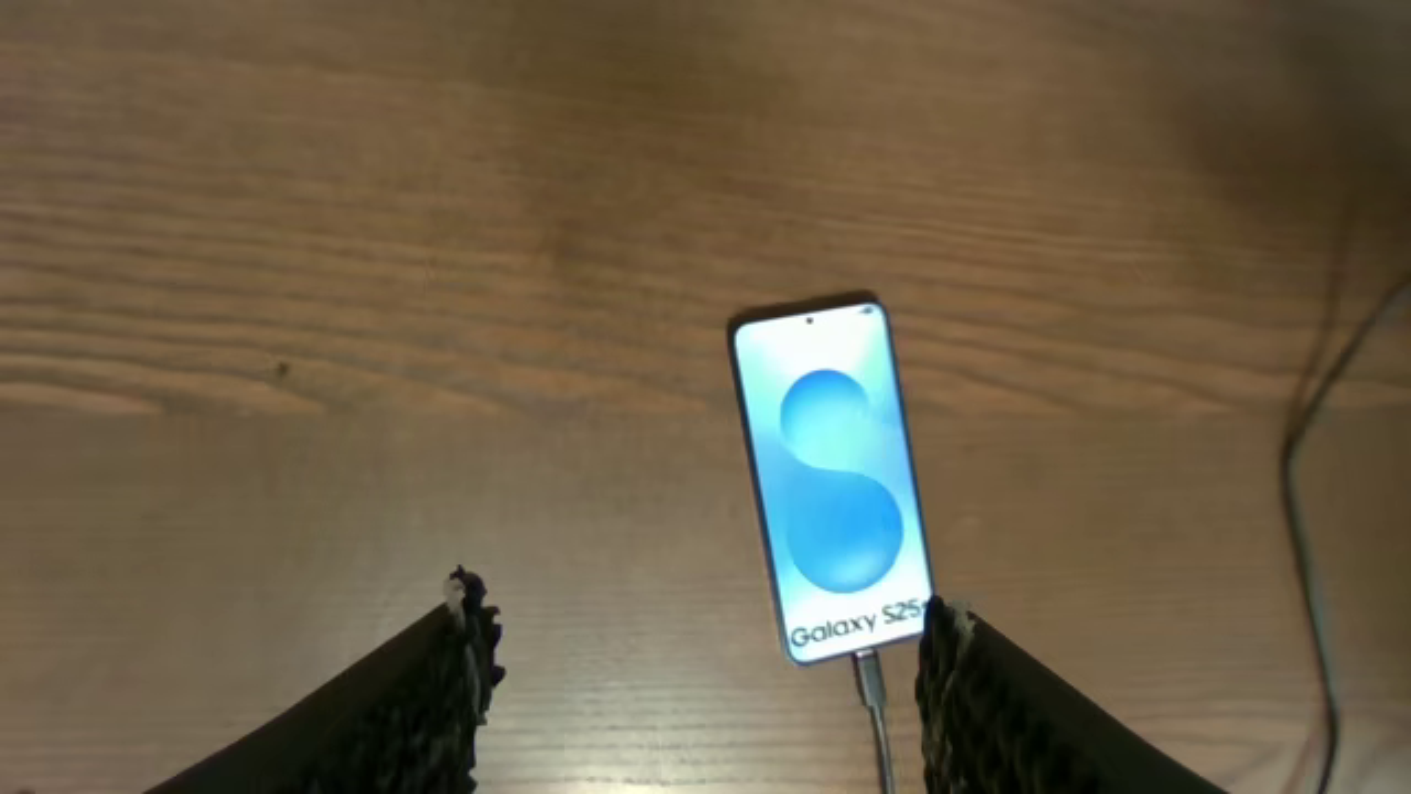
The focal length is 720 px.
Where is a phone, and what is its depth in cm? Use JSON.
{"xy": [810, 349], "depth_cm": 32.1}
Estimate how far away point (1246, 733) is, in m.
0.376
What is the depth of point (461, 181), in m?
0.303
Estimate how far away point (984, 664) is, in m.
0.080
